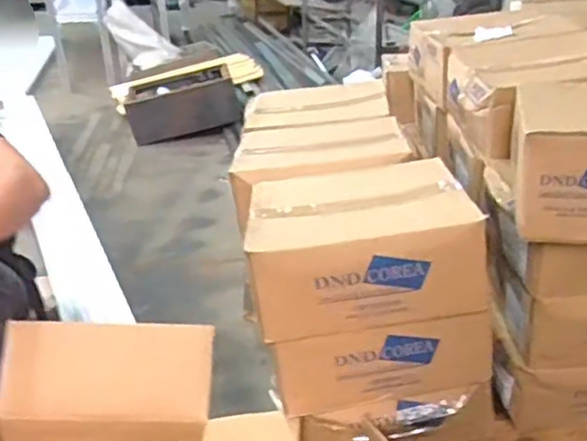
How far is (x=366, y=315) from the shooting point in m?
0.87

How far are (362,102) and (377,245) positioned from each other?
0.67m

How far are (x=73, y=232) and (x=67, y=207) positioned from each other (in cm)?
17.6

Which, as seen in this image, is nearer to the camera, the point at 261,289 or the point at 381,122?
the point at 261,289

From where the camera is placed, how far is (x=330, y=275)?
831 mm

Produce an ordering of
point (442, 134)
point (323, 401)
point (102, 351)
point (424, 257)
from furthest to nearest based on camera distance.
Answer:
point (442, 134) > point (102, 351) > point (323, 401) > point (424, 257)

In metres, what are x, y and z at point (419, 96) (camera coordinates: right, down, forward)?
(0.290, -0.282, 1.492)

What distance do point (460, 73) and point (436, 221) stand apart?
51.7 centimetres

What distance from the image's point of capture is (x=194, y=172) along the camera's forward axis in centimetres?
243.7

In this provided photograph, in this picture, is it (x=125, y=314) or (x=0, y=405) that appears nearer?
(x=0, y=405)

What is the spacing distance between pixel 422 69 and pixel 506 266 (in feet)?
1.86

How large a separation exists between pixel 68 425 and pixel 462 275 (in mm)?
615

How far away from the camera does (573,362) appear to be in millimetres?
935

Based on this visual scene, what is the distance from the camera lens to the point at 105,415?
0.99 metres

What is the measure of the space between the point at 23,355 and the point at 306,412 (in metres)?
0.43

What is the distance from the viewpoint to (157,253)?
207.5 centimetres

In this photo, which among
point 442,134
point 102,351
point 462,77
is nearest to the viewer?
point 102,351

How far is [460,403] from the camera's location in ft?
3.11

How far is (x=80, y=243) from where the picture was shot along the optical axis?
1.63 meters

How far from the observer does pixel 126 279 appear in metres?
1.95

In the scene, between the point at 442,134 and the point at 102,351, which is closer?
the point at 102,351

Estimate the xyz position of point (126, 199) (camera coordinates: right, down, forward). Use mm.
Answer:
(-586, -73, 2439)

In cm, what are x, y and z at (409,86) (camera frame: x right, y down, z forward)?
(28.2, -32.0, 157.2)
